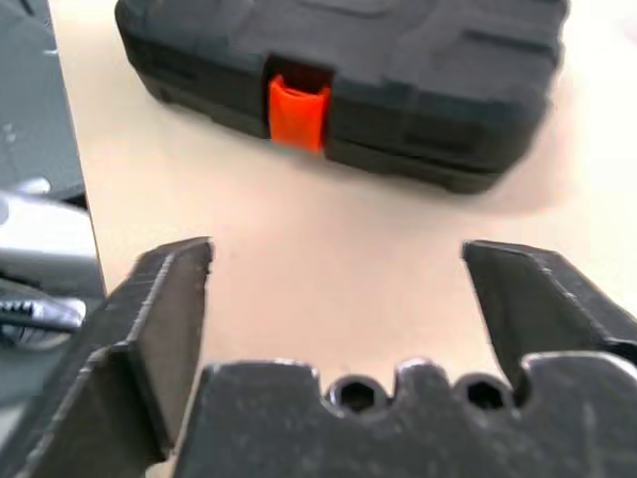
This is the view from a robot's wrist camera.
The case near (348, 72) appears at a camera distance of 19.3 cm.
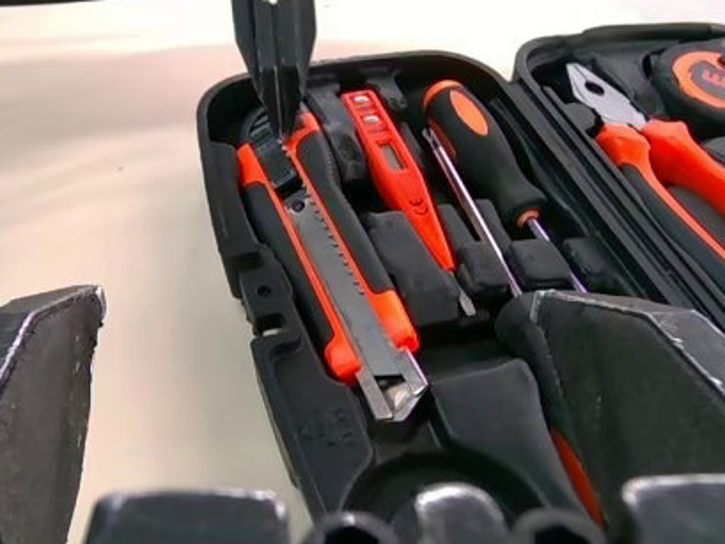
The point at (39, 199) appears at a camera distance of 26.9 cm.
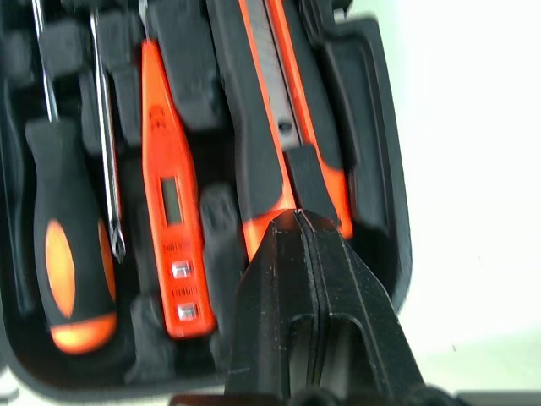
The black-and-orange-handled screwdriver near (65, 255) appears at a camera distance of 10.5 cm.
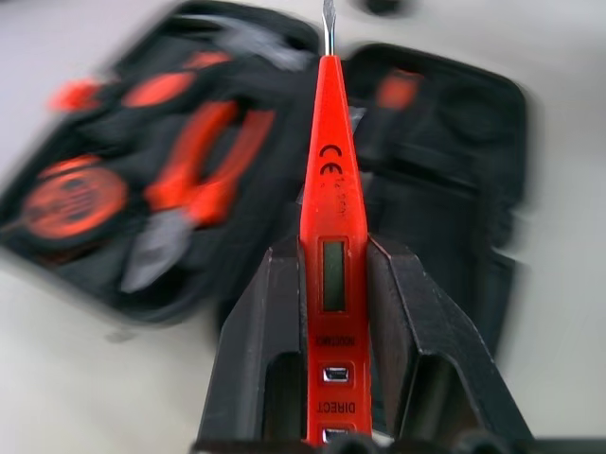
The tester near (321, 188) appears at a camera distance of 9.3 cm.
